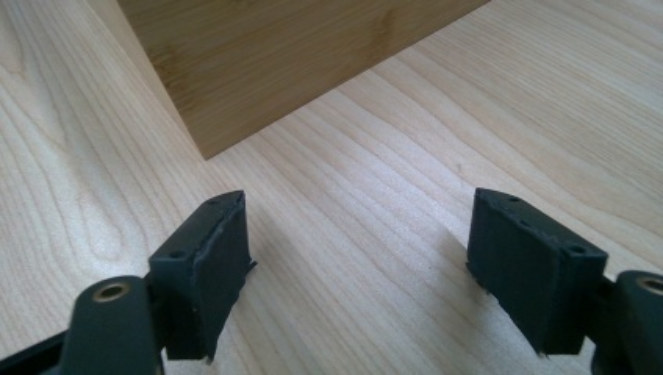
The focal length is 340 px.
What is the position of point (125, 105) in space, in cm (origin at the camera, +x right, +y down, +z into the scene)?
(-8.2, -3.3, 13.5)

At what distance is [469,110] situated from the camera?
0.441 feet

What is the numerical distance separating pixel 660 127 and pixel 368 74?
115 millimetres

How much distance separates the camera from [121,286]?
0.201 feet

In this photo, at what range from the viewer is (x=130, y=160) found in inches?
4.80

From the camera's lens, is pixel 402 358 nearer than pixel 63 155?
Yes

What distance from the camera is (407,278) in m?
0.10

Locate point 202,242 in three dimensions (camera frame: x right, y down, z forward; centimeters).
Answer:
(-2.5, 1.1, 6.6)

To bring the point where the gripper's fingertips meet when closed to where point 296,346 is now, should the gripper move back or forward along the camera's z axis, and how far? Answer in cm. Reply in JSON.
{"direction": "back", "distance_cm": 2.1}

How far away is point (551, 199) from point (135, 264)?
0.14 m

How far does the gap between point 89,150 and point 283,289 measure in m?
0.09

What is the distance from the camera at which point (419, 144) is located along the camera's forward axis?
125mm

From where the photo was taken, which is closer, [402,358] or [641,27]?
[402,358]

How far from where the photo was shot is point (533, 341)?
6.7cm

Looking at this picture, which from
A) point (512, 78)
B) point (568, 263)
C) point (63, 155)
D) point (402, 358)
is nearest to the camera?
point (568, 263)

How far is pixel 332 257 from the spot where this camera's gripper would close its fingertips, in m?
0.02

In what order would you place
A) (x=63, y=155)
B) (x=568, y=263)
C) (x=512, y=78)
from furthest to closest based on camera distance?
(x=512, y=78), (x=63, y=155), (x=568, y=263)

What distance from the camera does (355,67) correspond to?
13.9 cm

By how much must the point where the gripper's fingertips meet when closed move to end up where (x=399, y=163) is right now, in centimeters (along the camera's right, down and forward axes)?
(1.6, -1.7, 0.9)

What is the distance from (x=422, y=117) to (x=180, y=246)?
10.1 cm

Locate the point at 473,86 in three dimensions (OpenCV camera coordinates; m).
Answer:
(0.059, -0.042, 0.141)

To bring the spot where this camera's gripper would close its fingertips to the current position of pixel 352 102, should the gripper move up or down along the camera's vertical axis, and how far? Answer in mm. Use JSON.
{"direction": "up", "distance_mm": 43}

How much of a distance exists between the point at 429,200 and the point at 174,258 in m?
0.08

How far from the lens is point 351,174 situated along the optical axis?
11.9cm

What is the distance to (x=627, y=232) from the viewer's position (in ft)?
0.35

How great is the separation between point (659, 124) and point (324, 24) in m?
0.13

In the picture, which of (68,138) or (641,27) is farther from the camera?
(641,27)
